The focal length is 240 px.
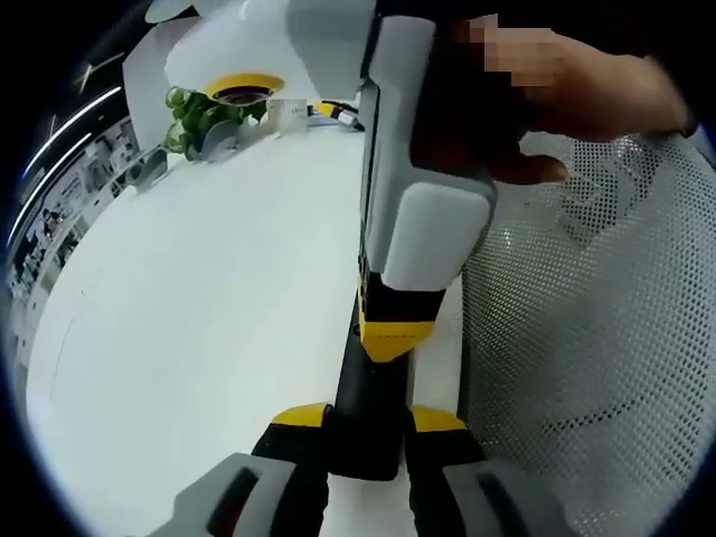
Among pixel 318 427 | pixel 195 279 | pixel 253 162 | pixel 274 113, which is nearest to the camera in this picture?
pixel 318 427

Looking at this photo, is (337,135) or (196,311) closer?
(196,311)

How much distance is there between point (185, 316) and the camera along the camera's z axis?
0.154 m

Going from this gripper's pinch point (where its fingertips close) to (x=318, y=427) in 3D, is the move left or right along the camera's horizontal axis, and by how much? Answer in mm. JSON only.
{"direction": "left", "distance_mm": 18}

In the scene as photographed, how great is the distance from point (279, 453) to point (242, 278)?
0.153 metres

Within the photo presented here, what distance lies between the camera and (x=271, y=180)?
0.287m

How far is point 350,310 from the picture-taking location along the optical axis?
0.160 m

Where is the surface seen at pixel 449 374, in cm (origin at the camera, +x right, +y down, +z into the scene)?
(4.8, 5.3, 13.2)

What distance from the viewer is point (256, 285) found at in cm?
17.3

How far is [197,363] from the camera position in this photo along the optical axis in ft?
0.429

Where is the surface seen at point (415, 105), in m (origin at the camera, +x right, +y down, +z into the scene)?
(0.008, -0.033, 0.033)

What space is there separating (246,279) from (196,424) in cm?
12.3

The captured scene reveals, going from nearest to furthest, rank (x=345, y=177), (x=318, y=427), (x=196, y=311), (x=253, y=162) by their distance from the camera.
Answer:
1. (x=318, y=427)
2. (x=196, y=311)
3. (x=345, y=177)
4. (x=253, y=162)

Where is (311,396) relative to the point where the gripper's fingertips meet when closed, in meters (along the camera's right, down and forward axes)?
(-0.032, 0.013, 0.000)

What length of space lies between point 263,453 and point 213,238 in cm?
23.2

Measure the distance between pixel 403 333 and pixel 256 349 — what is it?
0.105 metres

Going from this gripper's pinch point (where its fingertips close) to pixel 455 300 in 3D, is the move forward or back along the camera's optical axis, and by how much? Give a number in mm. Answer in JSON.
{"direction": "forward", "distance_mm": 40}

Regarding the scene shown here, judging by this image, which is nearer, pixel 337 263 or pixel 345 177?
pixel 337 263

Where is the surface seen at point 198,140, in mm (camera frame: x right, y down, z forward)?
(-413, -352, 369)

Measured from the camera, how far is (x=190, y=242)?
21.2 centimetres

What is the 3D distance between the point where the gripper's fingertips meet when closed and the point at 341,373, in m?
0.014

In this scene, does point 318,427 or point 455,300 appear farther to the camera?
point 455,300

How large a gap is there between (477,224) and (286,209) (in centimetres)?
23.3

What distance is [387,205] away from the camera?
46 millimetres

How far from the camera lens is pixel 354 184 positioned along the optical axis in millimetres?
268

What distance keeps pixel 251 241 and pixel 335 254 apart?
90 mm

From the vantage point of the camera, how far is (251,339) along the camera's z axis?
14.5cm
